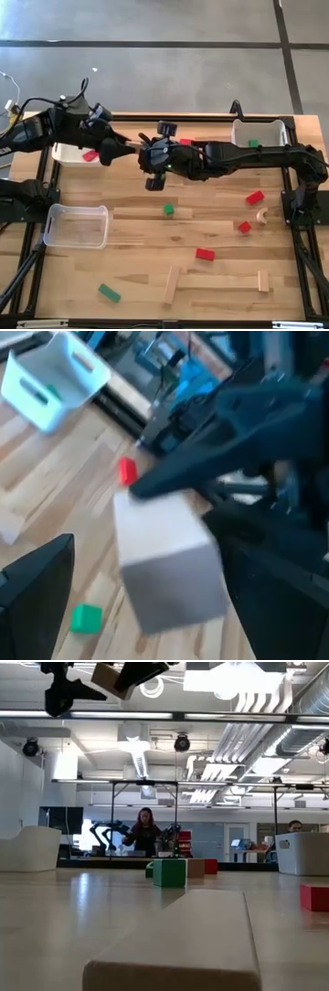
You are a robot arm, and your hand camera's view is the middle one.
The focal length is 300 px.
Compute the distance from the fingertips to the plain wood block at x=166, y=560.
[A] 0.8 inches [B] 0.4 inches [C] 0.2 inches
A
